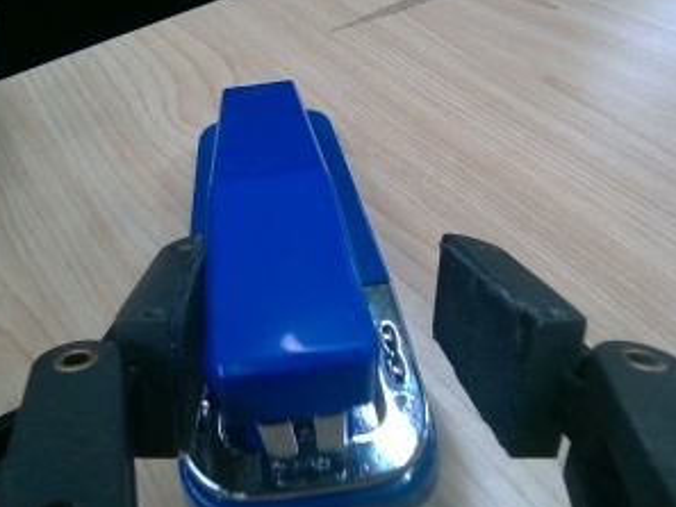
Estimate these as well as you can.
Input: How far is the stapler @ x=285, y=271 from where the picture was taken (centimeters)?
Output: About 7.6 centimeters from the camera.
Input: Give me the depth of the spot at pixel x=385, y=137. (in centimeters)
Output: 18.8 centimeters.
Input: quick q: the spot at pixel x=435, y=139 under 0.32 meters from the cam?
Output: yes
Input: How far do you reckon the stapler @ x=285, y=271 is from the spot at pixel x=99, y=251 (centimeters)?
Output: They're about 10.4 centimeters apart.
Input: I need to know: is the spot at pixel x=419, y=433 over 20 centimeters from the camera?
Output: no
